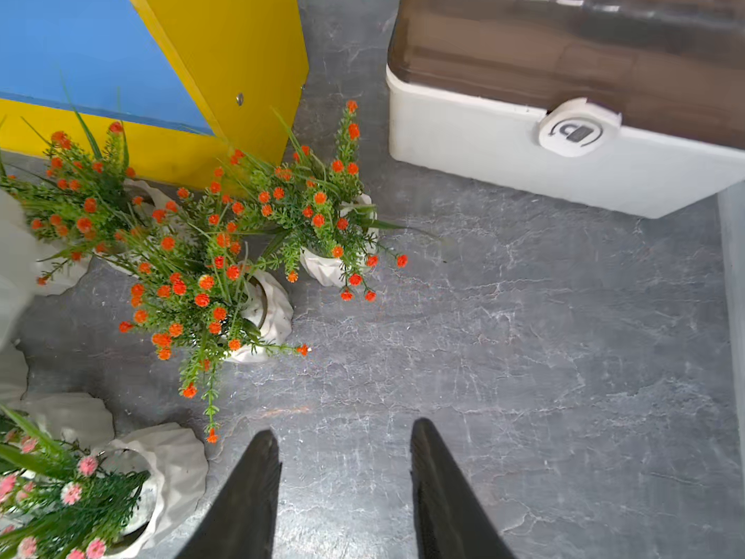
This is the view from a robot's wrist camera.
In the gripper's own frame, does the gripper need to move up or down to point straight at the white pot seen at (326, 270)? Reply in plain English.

For pointing at the white pot seen at (326, 270), the required vertical shift in the gripper frame is down.

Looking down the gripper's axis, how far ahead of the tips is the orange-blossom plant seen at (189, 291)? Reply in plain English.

The orange-blossom plant seen at (189, 291) lies ahead of the gripper tips, along the gripper axis, by 14.5 centimeters.

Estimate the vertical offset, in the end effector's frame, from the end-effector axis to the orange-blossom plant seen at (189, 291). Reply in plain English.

In the tool frame, the vertical correction needed to align with the orange-blossom plant seen at (189, 291) is 4.1 centimeters down.

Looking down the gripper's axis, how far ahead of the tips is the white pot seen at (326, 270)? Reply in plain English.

The white pot seen at (326, 270) lies ahead of the gripper tips, along the gripper axis, by 23.7 centimeters.

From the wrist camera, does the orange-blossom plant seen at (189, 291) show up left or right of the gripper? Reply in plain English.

From the hand's current position, the orange-blossom plant seen at (189, 291) is to the left.

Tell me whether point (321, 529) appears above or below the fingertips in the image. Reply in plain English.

In the image, point (321, 529) is below the fingertips.

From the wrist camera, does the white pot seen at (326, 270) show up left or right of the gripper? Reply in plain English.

With respect to the fingers, the white pot seen at (326, 270) is located on the left.

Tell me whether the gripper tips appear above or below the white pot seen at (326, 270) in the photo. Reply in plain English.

The gripper tips appear below the white pot seen at (326, 270) in the photo.

